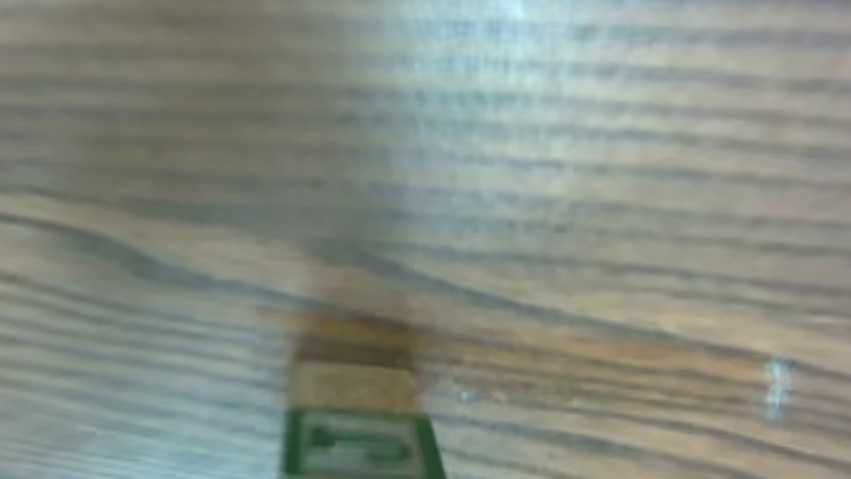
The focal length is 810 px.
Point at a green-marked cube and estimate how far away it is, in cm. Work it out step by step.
Position in the image: (353, 447)
Opposite edges: (283, 445), (437, 451)
Size in pixels = sqrt((437 - 283)^2 + (451 - 445)^2) = 154 px
Actual size: about 2.9 cm
Depth = focal length * actual size / size in pixels = 810 * 2.9 / 154 = 15.3 cm
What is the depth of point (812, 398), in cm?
19.8
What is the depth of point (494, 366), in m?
0.196
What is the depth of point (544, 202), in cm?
18.5
